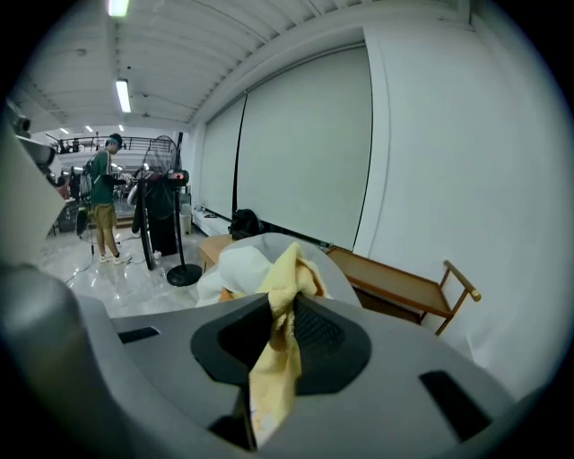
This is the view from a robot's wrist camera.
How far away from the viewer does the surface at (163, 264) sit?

Looks like 54.0 in.

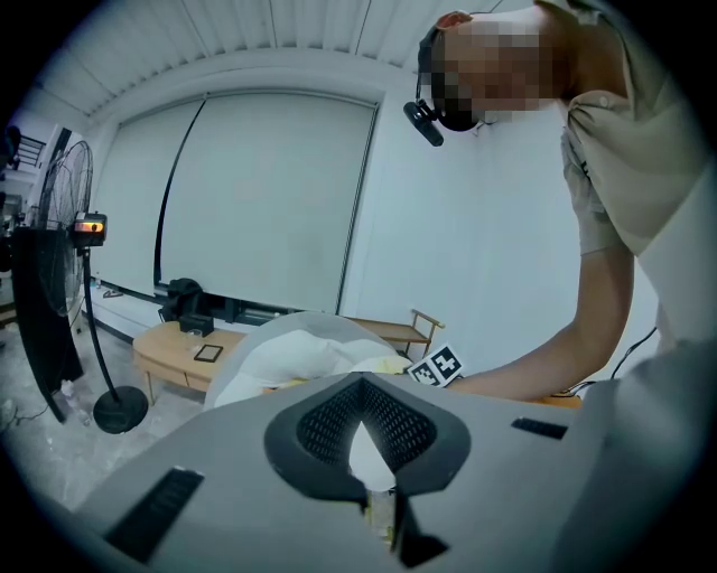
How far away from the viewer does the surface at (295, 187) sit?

Looks like 45.4 in.

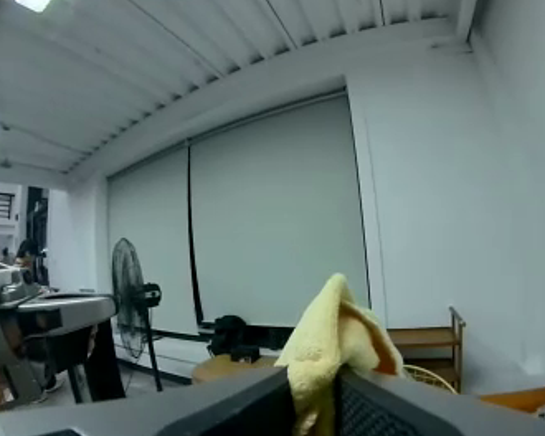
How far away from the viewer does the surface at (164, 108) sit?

Looks like 108.6 in.

